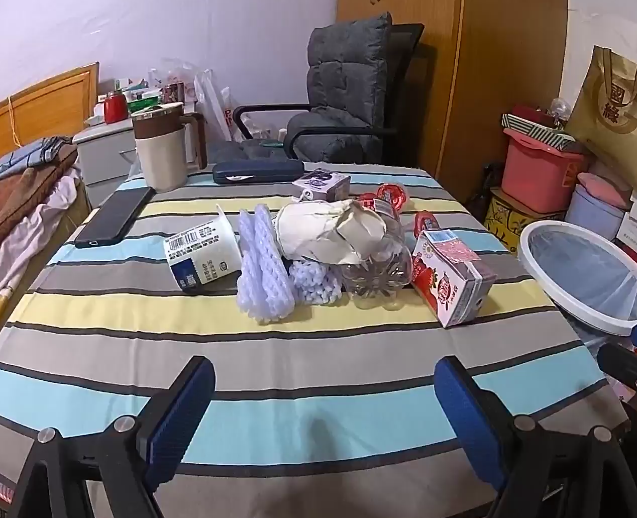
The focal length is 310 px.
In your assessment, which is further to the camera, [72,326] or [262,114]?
[262,114]

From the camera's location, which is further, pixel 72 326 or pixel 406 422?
pixel 72 326

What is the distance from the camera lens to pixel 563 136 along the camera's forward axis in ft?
1.830

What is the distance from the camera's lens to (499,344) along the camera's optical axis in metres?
0.215

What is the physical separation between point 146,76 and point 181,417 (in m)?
1.398

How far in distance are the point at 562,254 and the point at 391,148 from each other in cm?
46.8

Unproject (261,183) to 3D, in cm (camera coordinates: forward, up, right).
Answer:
(46.4, 11.8, -8.8)

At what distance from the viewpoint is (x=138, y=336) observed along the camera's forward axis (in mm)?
205

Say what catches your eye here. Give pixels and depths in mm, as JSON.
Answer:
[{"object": "phone", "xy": [114, 223], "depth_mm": 339}]

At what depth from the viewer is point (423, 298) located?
0.256 m

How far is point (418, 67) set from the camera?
2.270ft

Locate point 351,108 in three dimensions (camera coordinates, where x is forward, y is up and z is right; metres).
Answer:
(0.684, 0.367, 0.079)

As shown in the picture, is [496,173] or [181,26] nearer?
[496,173]

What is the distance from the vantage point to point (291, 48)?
44.27 inches

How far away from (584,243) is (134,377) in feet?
1.990

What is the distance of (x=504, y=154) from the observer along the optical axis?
79.8 centimetres

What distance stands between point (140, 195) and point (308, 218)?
32.9 cm

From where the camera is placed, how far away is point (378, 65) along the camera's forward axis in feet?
1.835
